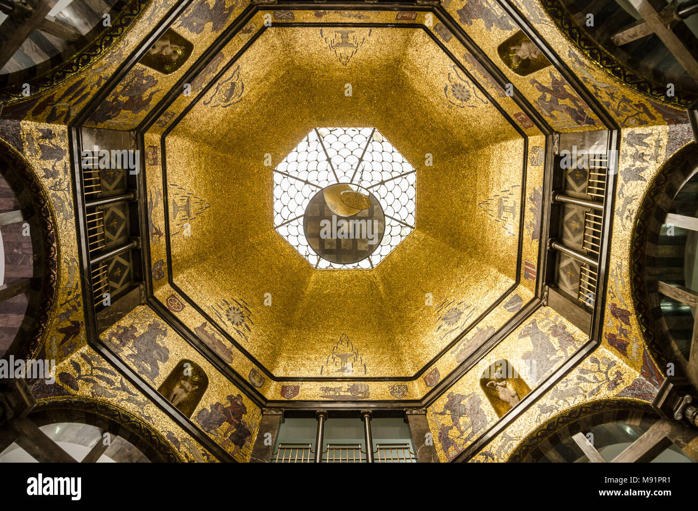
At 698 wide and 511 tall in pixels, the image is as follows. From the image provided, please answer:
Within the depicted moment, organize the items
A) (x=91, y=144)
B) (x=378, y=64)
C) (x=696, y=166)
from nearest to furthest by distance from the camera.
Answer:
(x=696, y=166) < (x=91, y=144) < (x=378, y=64)

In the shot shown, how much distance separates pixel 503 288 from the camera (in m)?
11.3

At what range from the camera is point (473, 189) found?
12367 millimetres

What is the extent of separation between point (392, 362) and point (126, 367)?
7.06 metres

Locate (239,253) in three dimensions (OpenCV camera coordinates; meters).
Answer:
(-3.42, -0.07, 13.27)

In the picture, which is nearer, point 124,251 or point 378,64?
point 124,251

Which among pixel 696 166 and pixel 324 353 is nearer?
pixel 696 166

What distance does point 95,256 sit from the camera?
28.1ft

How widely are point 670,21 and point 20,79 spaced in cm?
925

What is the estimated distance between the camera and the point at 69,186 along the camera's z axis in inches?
302

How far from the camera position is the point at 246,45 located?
389 inches

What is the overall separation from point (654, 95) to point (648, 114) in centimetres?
47

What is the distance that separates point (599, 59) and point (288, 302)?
10231 mm

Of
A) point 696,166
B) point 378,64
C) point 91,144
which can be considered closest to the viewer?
point 696,166

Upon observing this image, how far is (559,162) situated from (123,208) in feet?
32.2

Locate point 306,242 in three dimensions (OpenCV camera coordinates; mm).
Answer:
(-1446, -455, 14344)

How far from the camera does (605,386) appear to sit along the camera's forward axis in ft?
26.3

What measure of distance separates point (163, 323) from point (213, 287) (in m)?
2.05

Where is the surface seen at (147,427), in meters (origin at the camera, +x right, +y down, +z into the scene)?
(-4.07, 3.49, 8.56)

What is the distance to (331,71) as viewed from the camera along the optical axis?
1158 centimetres

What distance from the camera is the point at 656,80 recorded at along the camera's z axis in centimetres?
649

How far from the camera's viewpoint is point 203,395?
10.2 metres
